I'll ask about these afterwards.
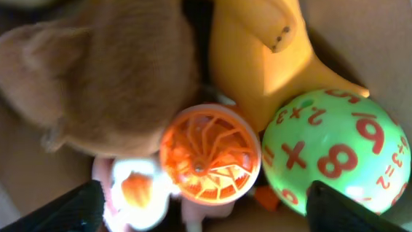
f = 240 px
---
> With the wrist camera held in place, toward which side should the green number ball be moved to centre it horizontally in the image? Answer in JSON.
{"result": "left"}
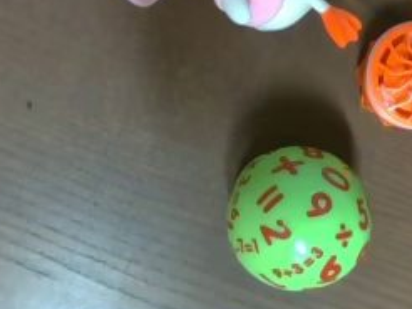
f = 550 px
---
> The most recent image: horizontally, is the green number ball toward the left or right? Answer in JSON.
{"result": "right"}
